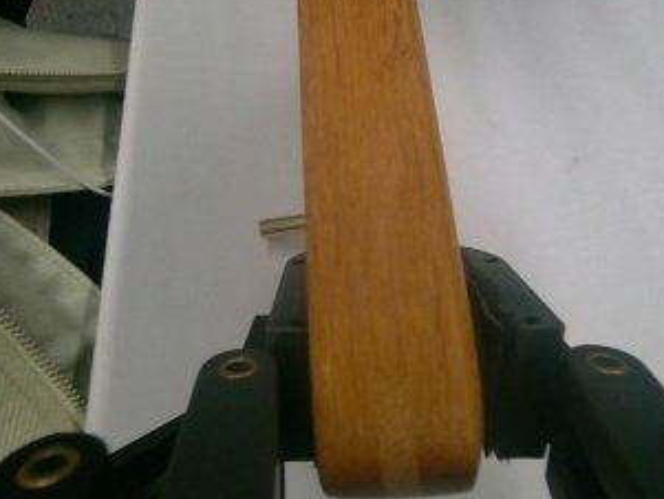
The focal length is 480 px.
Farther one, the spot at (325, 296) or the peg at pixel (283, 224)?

The farther one is the peg at pixel (283, 224).

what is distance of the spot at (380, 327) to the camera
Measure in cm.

About 7.4 centimetres.

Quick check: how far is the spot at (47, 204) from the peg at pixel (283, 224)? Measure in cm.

That's roughly 10.9 centimetres.

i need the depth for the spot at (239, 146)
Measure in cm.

20.5 centimetres.

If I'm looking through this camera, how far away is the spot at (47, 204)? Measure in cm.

Maybe 21.6 centimetres.

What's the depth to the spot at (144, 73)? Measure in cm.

21.3 centimetres from the camera.

